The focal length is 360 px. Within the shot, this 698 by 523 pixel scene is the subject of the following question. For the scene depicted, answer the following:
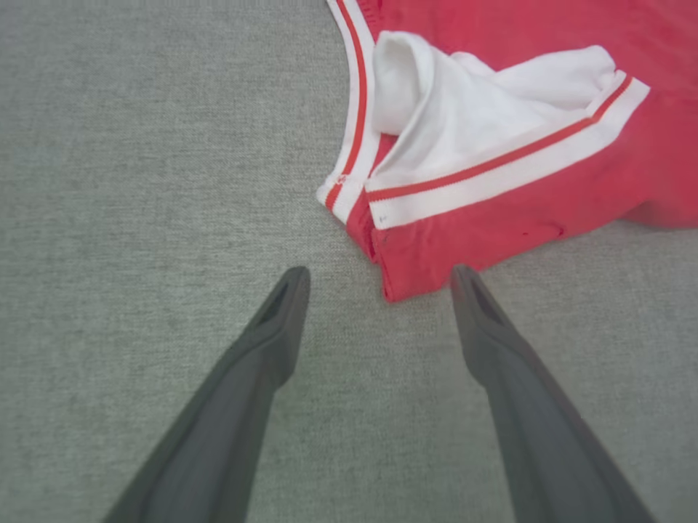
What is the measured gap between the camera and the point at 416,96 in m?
0.129

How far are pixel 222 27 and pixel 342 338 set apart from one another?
165 mm

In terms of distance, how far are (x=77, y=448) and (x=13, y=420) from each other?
24 mm

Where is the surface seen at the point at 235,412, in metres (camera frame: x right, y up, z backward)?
(-0.020, -0.027, -0.067)

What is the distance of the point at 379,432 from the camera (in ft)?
0.413

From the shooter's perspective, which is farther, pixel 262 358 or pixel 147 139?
pixel 147 139

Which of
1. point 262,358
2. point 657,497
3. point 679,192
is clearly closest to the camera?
point 262,358

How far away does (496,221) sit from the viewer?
0.133 m

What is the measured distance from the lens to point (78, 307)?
137mm

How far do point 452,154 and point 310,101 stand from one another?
0.242 ft

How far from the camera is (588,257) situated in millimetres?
142

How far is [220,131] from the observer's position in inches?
6.23

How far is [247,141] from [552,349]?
152 mm

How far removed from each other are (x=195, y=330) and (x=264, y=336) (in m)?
0.065

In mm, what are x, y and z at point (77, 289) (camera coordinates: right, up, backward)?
(-98, -10, -139)

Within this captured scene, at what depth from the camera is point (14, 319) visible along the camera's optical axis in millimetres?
136

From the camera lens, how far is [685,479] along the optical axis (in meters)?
0.121

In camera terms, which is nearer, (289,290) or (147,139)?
(289,290)

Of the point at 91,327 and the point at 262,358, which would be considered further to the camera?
the point at 91,327

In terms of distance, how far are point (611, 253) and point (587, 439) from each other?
120 millimetres

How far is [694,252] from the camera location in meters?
0.142

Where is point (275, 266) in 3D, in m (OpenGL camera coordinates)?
(-0.028, -0.002, -0.140)

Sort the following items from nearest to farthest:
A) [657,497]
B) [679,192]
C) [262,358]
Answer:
[262,358] → [657,497] → [679,192]
